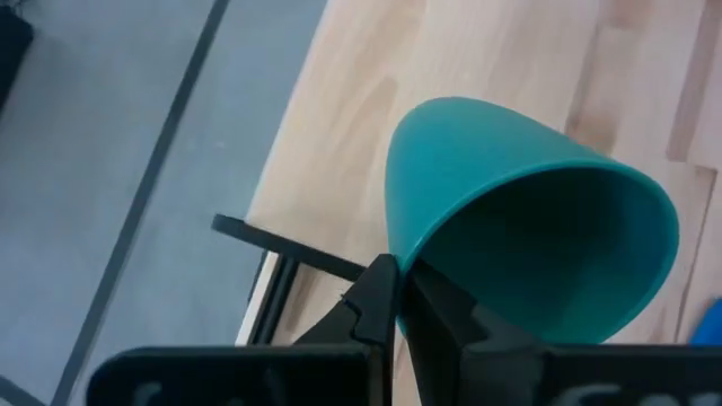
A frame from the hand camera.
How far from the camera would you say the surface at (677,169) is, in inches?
Approximately 13.4 inches
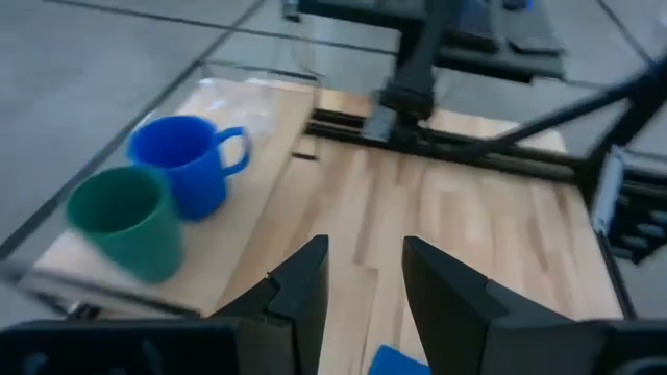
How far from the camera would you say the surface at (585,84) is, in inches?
Approximately 84.9 inches
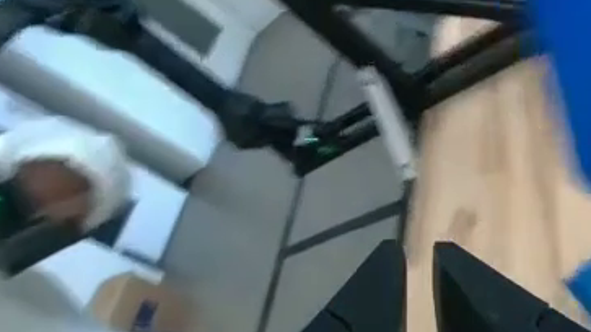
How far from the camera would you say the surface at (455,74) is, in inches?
Approximately 27.2 inches
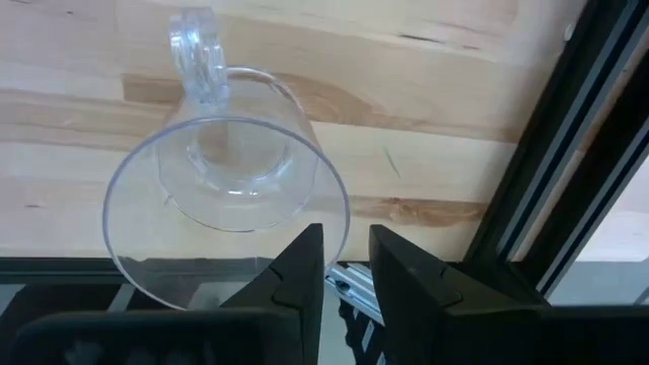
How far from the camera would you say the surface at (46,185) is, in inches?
Approximately 7.0 inches
